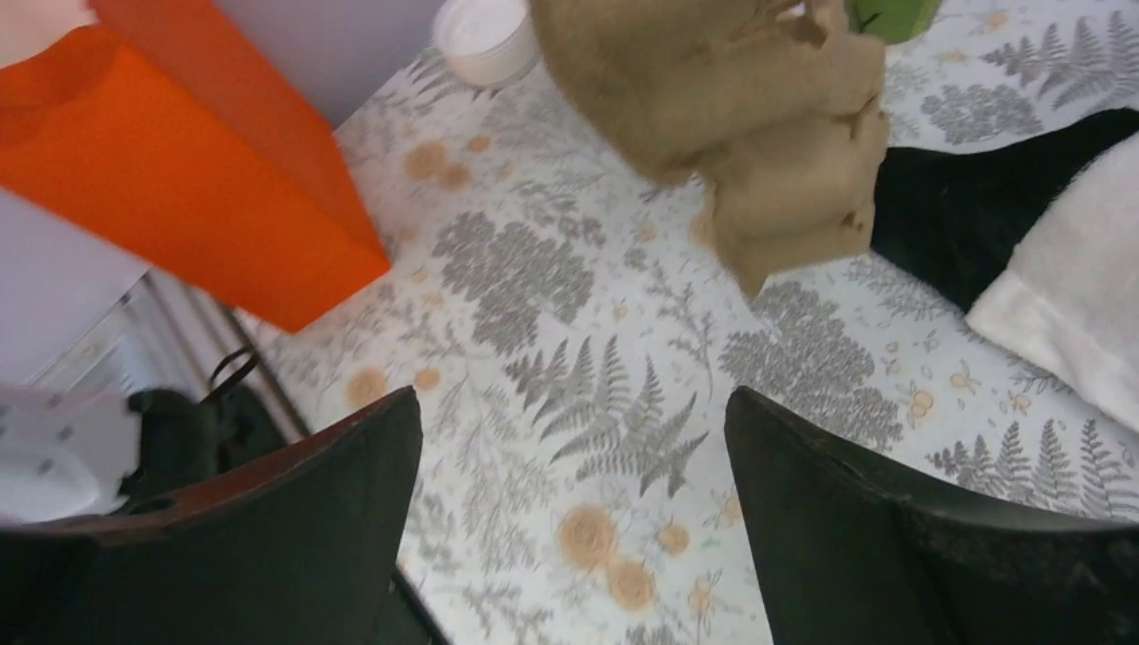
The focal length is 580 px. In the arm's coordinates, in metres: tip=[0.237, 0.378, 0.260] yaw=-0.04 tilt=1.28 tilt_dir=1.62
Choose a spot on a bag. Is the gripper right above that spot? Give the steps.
Bag: at (168, 147)
Where the gripper would land: (689, 502)
Gap right in the picture ≈ -0.260 m
Gap up in the picture ≈ 0.186 m
Picture right, in the arm's axes = (cos(yaw), sin(yaw)) = (cos(-0.04), sin(-0.04)) = (0.999, -0.040)
Picture up, in the arm's axes = (-sin(yaw), cos(yaw)) = (0.040, 0.999)
Move = gap right × picture right + gap up × picture up = -0.260 × (0.999, -0.040) + 0.186 × (0.040, 0.999) = (-0.252, 0.196) m
New position = tip + move = (0.237, 0.378) + (-0.252, 0.196) = (-0.015, 0.574) m
Length of the move = √((-0.252)² + 0.196²) = 0.319 m
Lined up (within 0.02 m)? 0.319 ≥ 0.02, so no
